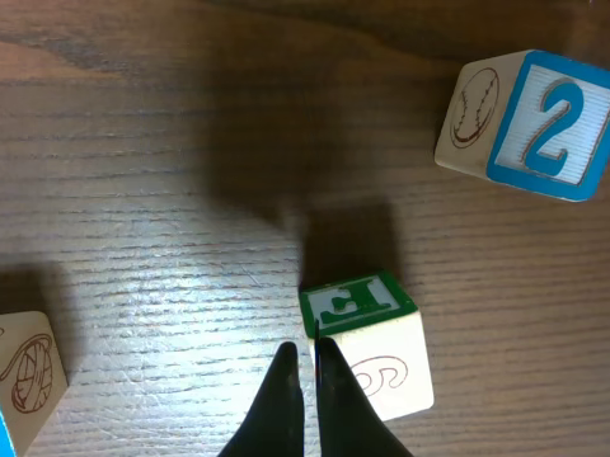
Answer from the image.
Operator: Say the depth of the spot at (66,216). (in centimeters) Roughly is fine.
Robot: 12 cm
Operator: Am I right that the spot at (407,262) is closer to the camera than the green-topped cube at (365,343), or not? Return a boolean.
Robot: False
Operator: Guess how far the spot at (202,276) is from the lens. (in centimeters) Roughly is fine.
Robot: 13 cm
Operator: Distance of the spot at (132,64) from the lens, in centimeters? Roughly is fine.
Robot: 11 cm
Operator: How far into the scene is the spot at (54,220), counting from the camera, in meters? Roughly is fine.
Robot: 0.12 m
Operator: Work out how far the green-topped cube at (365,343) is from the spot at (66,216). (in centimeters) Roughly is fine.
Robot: 9 cm
